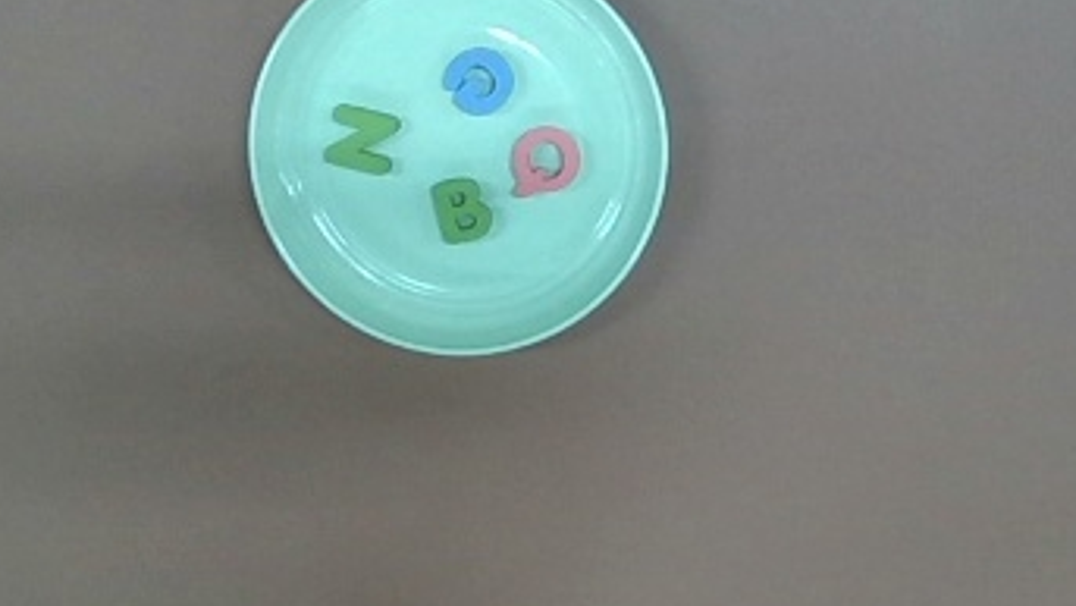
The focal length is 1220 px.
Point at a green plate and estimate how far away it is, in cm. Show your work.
Position in the image: (459, 111)
Edge pixels: (252, 147), (666, 147)
Size in the image = 666 − 252 = 414 px
True size ≈ 19.7 cm
Depth = focal length × true size / size in the image = 1220 × 19.7 / 414 = 58.1 cm
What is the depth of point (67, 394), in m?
0.63
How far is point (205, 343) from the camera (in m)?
0.62
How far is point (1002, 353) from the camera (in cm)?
61.3
